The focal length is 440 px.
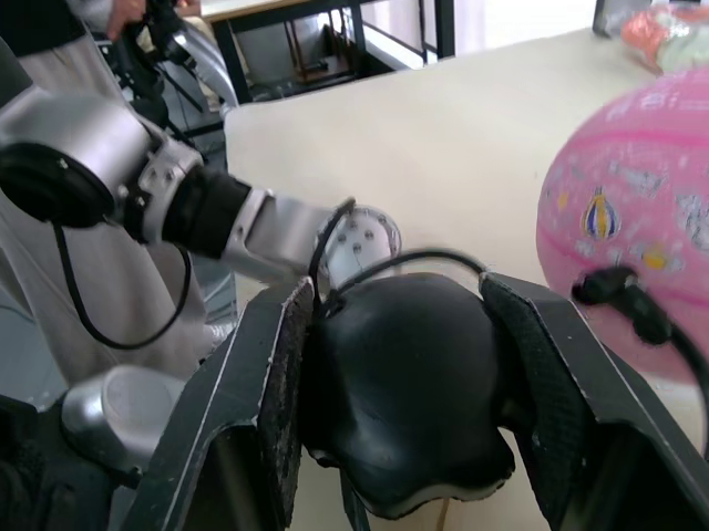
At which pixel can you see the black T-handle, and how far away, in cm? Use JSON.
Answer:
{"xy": [403, 387], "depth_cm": 7.2}

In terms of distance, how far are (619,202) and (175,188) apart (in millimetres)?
250

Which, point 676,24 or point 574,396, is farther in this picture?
point 676,24

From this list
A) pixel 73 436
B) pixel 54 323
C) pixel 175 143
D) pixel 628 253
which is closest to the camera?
pixel 628 253

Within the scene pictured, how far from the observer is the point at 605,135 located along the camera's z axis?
0.225 metres

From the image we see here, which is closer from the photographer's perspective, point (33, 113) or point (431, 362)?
point (431, 362)

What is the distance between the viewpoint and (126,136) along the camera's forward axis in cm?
26.5

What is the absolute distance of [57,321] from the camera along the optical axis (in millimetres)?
767

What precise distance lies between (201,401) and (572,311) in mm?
60

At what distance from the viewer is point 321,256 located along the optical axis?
0.275 metres

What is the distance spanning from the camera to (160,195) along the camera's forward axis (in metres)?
0.266

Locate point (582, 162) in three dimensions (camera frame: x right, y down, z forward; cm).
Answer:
(12.5, -5.4, 23.3)

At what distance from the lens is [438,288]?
3.42 inches

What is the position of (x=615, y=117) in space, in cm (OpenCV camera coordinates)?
(14.0, -7.6, 22.6)

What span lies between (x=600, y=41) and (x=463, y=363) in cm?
88.8

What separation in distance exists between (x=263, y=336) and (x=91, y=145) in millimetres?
238

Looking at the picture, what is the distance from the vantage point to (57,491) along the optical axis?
1.042 ft

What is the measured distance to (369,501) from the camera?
0.226 ft
